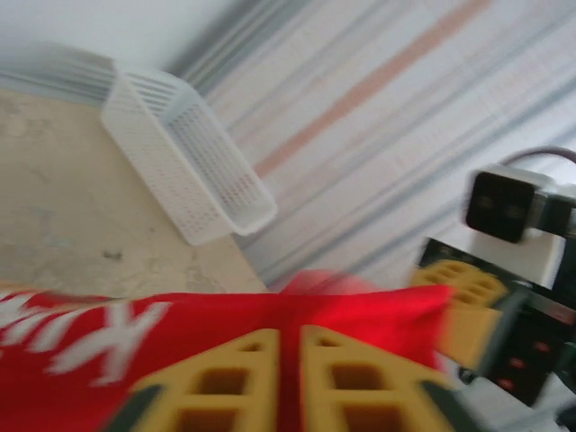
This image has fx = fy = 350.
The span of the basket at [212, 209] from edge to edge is 328 millimeters.
